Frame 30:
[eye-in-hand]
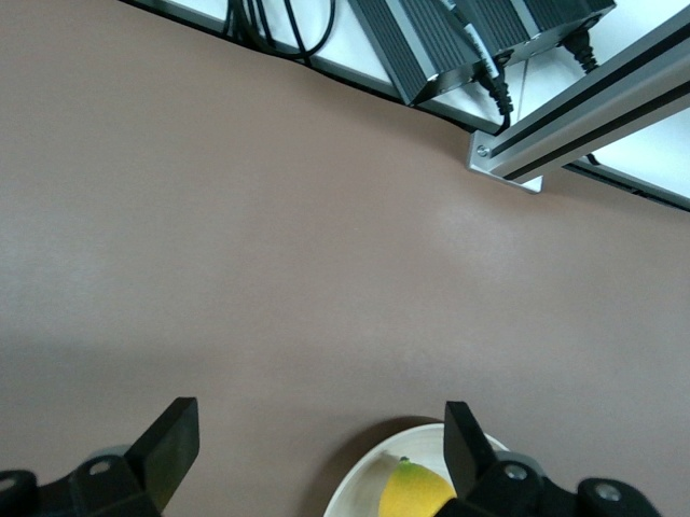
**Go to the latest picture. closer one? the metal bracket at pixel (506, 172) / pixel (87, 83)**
pixel (87, 83)

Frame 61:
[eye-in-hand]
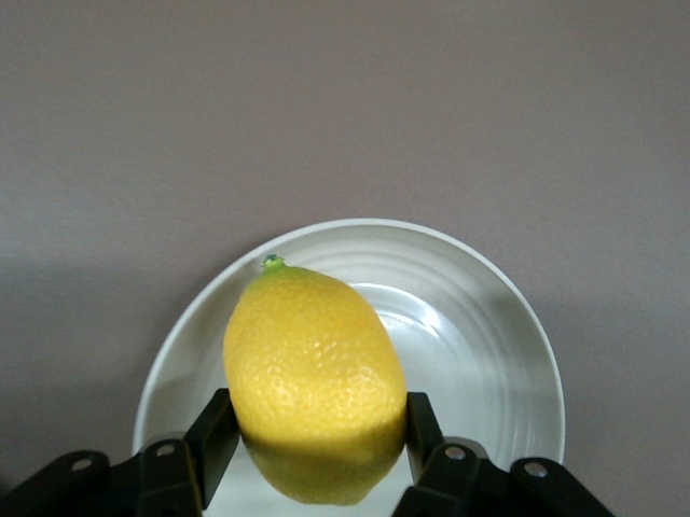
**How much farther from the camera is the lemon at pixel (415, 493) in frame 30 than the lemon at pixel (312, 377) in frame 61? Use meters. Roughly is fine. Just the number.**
0.17

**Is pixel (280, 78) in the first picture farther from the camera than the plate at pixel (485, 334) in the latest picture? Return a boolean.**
True

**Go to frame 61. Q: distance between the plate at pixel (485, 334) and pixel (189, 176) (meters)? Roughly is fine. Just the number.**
0.16

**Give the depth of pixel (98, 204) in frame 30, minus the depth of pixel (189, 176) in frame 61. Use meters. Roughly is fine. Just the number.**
0.11

